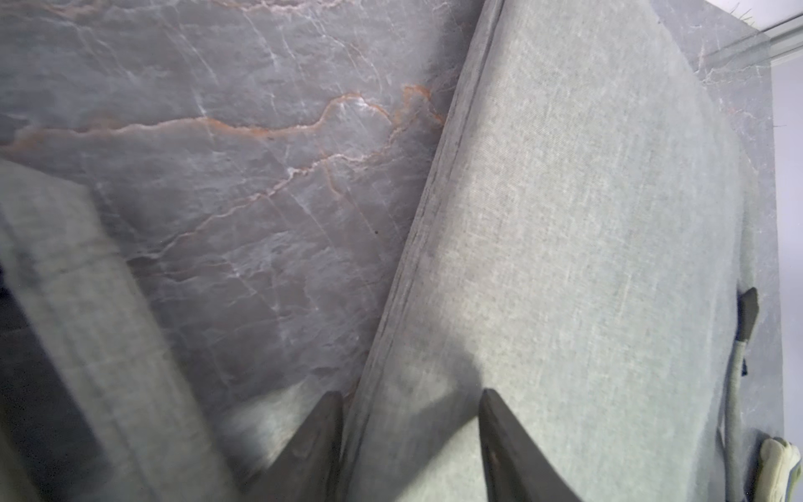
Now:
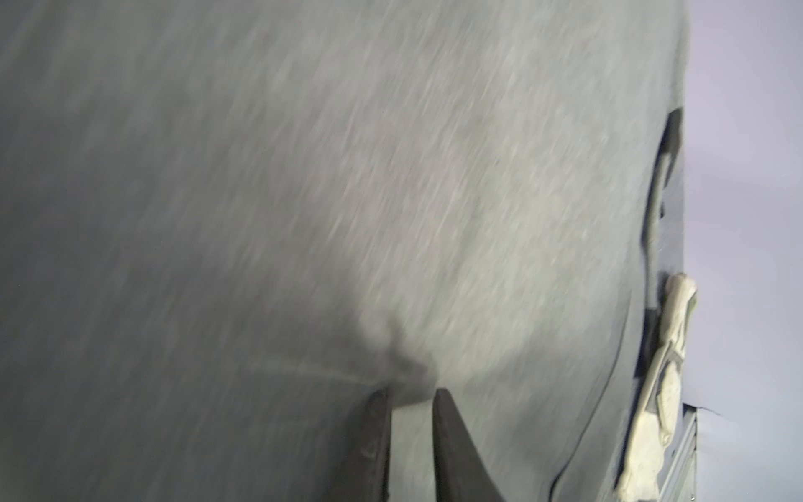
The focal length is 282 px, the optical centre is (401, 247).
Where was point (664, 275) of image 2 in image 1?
[758, 436]
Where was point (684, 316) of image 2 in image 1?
[785, 489]
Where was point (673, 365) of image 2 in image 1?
out of view
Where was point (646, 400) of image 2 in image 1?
out of view
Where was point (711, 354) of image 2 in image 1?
out of view
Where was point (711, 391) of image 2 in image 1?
out of view
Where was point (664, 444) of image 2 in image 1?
out of view
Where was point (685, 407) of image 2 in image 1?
out of view
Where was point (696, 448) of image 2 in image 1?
out of view
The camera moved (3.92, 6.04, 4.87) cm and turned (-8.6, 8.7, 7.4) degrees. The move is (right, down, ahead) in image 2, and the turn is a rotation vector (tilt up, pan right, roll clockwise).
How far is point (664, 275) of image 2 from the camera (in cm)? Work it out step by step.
Same point in image 1: (758, 436)
Lens distortion: small, but non-square pixels can throw off triangulation
Depth ~ 34.7 cm
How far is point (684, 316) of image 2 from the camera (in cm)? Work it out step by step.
Same point in image 1: (785, 489)
Lens distortion: small, but non-square pixels can throw off triangulation
Depth ~ 35.4 cm
